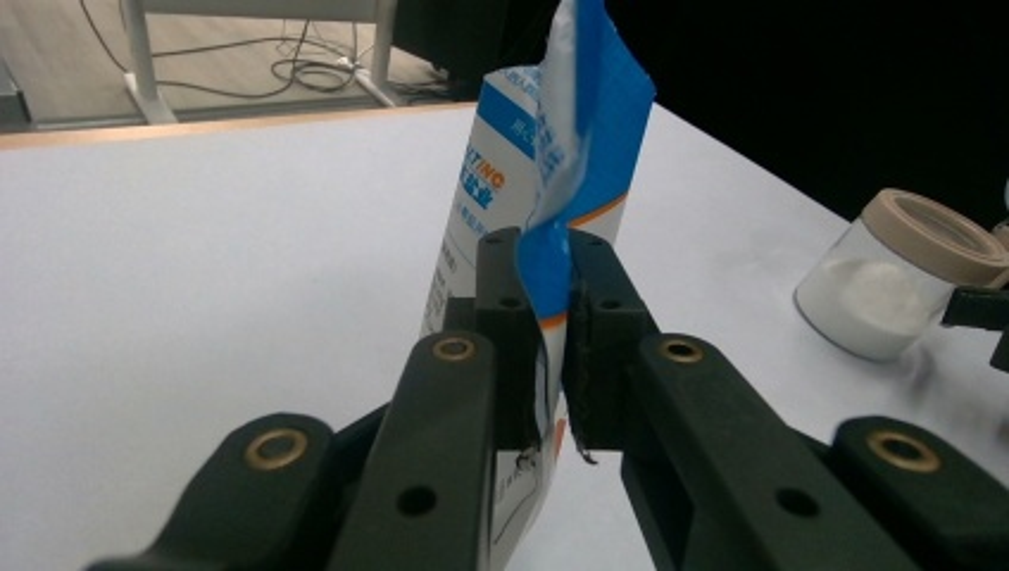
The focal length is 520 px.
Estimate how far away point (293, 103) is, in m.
1.75
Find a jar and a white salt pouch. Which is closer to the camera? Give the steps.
Jar: pixel (912, 251), depth ~ 30.9 cm
White salt pouch: pixel (562, 108), depth ~ 8.8 cm
Compare the depths: 8.8 < 30.9
Closer: white salt pouch
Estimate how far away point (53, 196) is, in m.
0.26
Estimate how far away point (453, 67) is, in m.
2.00
